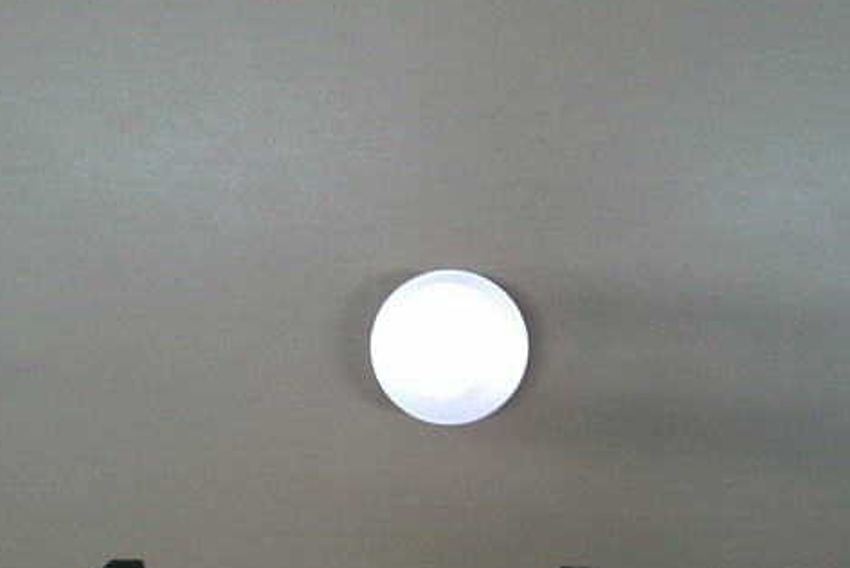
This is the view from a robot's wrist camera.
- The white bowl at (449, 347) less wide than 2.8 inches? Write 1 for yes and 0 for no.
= 0
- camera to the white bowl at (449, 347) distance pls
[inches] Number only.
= 22.5
